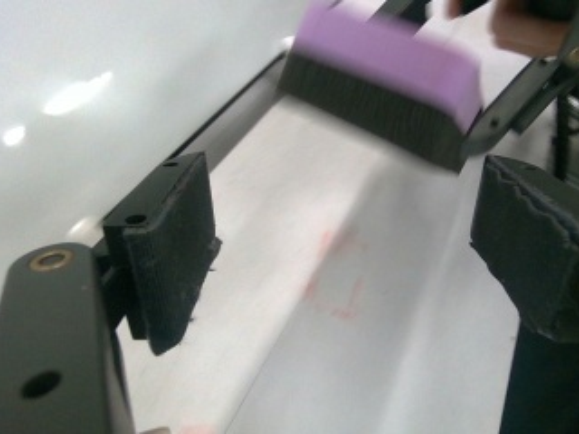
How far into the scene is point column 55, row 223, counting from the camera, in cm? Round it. 16
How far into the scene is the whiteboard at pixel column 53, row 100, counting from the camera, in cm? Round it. 16
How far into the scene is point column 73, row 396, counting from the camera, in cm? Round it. 5
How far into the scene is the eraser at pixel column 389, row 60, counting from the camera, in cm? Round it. 14
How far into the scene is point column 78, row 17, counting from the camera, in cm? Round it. 16
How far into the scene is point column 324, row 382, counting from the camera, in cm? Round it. 17
